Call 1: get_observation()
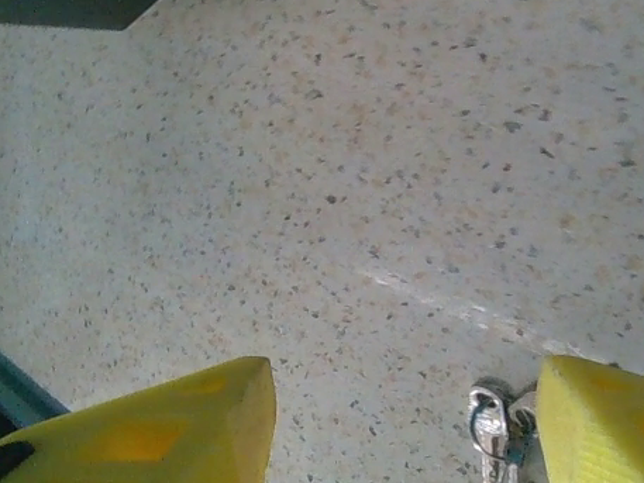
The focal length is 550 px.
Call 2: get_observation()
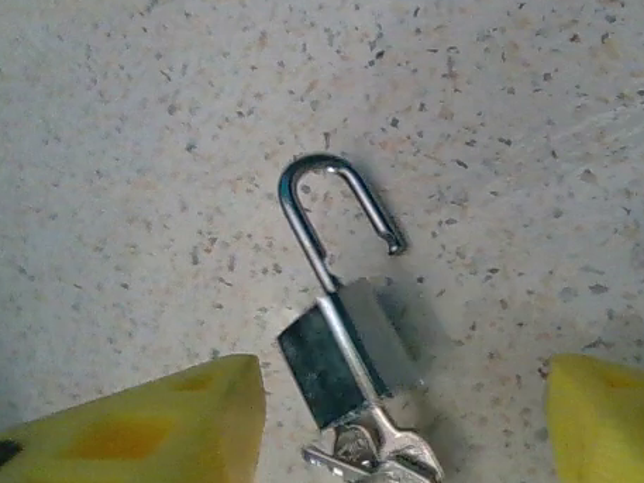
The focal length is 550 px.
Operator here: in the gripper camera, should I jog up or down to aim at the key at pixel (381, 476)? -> Down.
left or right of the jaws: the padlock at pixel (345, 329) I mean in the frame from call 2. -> Left.
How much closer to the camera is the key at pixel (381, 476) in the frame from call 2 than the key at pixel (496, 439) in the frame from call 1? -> 1.7 in.
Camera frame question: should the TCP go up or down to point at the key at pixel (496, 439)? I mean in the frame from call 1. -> Down.
